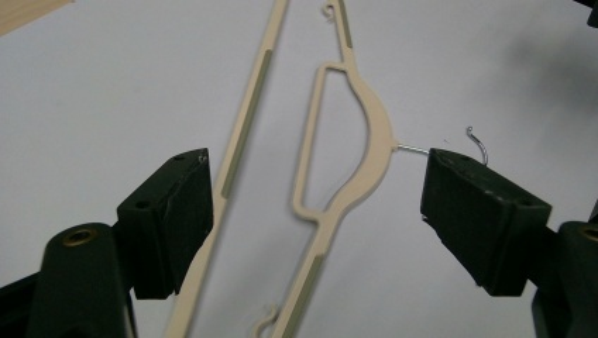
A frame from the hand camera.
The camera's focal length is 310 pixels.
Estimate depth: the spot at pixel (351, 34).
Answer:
12.6in.
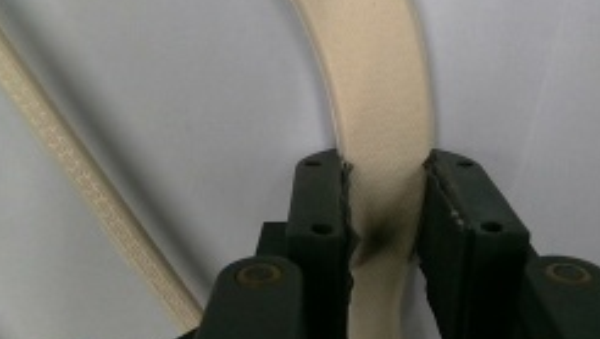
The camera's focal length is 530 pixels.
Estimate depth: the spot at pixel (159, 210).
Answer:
4.3in.
